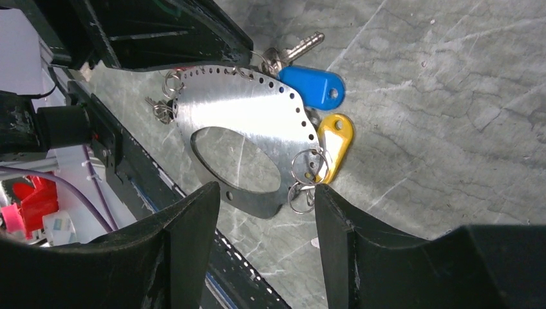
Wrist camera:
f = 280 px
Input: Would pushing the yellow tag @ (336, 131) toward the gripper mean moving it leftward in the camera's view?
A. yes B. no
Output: A
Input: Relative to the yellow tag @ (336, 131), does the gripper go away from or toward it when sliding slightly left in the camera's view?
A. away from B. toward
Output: A
